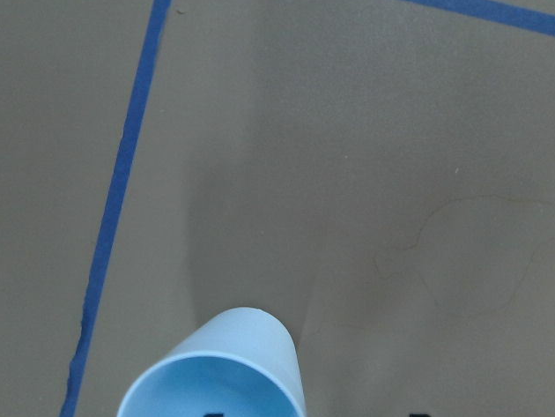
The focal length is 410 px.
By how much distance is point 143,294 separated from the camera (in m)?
0.244

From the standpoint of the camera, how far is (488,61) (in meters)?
0.214

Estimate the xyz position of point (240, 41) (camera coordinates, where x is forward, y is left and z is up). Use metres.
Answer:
(0.225, 0.020, 0.092)

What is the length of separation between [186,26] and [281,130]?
0.079 m

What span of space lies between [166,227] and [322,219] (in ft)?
0.299

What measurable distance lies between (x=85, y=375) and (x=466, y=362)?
22.8 centimetres

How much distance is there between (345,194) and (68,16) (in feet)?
0.619

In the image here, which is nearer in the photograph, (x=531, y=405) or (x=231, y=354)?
(x=231, y=354)

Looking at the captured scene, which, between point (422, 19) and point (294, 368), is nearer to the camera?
point (294, 368)

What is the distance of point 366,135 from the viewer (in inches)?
8.78

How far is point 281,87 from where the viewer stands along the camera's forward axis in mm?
225

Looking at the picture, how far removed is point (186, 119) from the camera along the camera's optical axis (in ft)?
0.760

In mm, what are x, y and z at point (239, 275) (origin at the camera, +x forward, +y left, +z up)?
(237, 22, -39)

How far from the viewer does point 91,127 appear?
0.237m

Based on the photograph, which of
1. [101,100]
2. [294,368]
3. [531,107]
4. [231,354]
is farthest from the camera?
[101,100]

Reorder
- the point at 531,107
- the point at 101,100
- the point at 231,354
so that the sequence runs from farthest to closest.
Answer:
1. the point at 101,100
2. the point at 531,107
3. the point at 231,354

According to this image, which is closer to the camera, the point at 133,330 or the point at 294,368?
the point at 294,368

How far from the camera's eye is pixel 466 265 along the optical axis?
225 mm

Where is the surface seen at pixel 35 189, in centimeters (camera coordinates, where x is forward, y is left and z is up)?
(24.4, 14.5, 1.1)

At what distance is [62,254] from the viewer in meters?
0.246

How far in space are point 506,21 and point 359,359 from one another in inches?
7.90

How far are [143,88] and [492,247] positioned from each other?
0.704ft

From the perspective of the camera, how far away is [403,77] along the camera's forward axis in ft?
0.717
